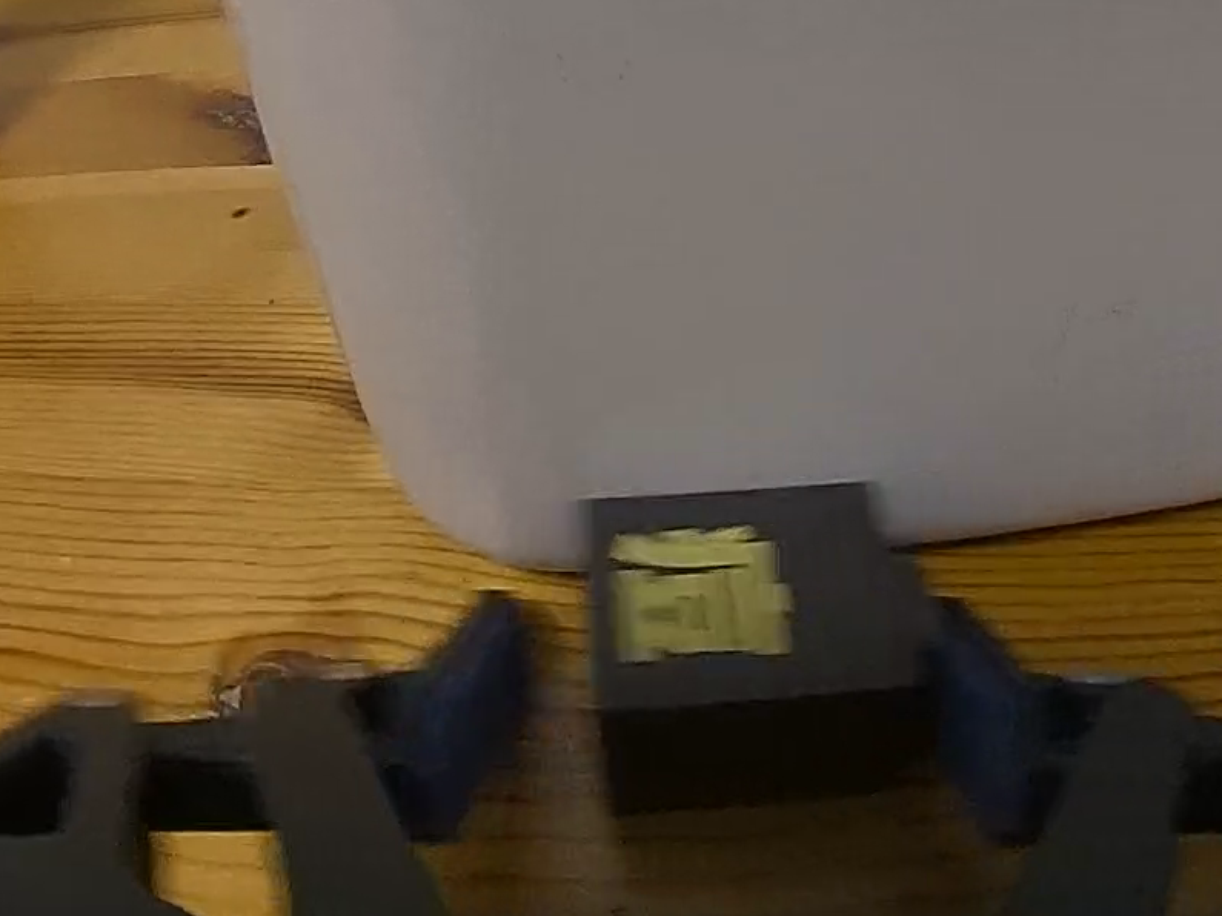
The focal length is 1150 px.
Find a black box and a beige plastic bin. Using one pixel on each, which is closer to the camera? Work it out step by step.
Black box: pixel (753, 624), depth ≈ 13.3 cm
Beige plastic bin: pixel (1001, 63), depth ≈ 10.4 cm
Comparison: 10.4 < 13.3
Closer to the camera: beige plastic bin
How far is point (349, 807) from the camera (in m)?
0.077
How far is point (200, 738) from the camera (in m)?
0.090
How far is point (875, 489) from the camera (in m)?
0.156
